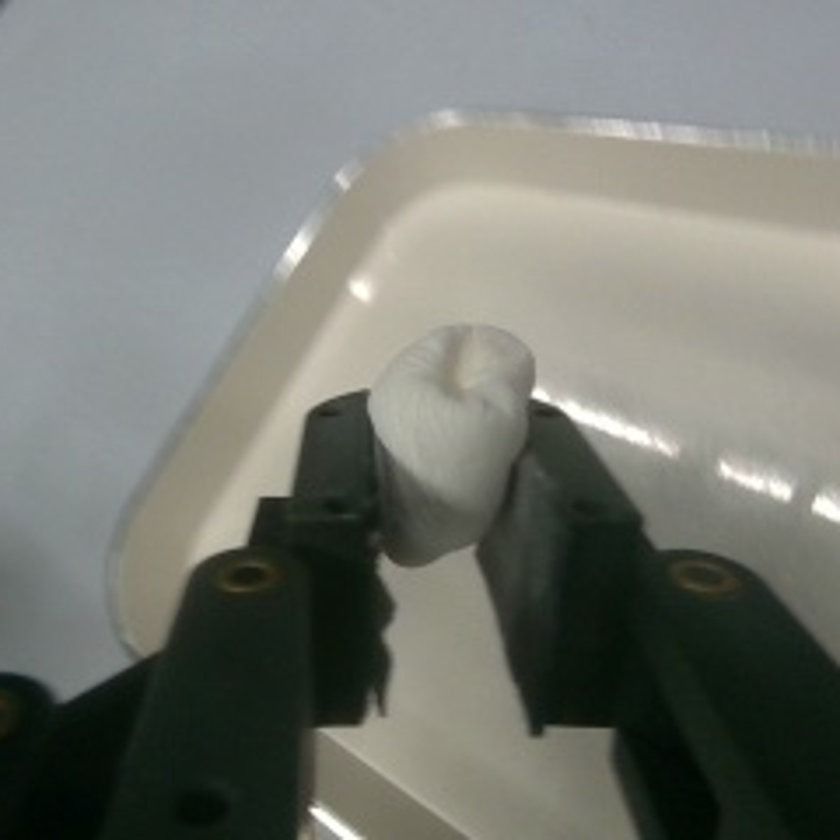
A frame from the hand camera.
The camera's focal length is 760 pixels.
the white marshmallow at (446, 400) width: 0.016 meters
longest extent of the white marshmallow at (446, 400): 0.028 meters
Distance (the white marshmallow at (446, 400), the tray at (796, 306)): 0.098 meters
